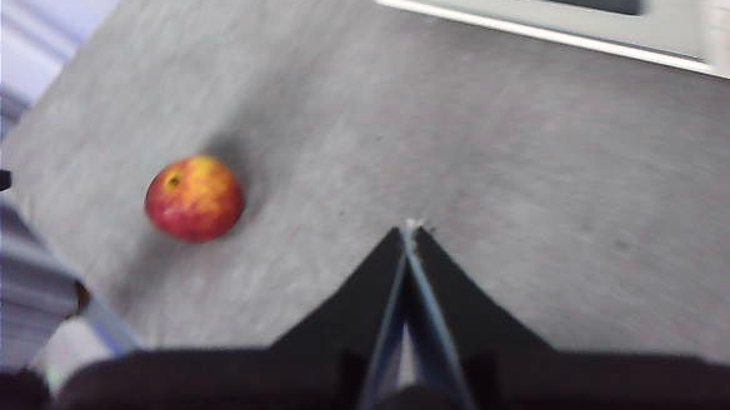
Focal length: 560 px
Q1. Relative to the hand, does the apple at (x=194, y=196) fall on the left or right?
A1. Left

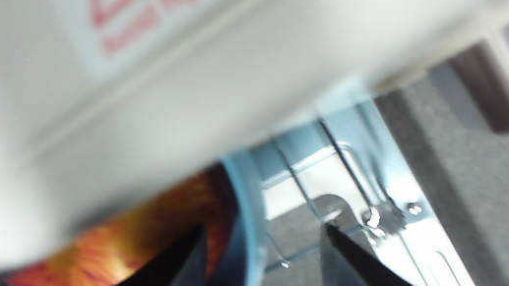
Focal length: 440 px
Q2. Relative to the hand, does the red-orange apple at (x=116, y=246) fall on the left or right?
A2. Left

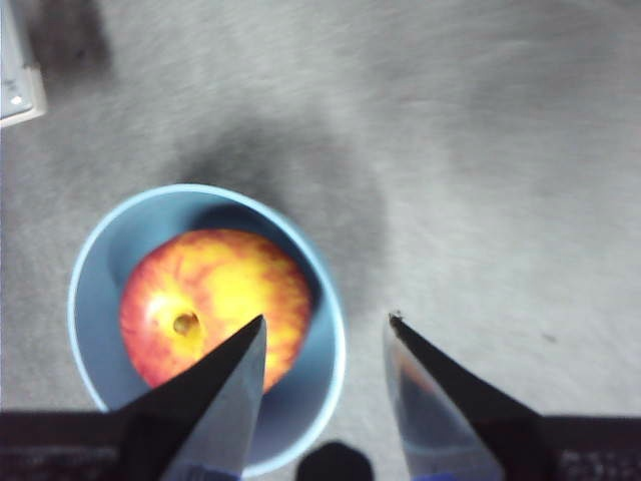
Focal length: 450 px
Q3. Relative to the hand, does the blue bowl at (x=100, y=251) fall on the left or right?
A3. Left

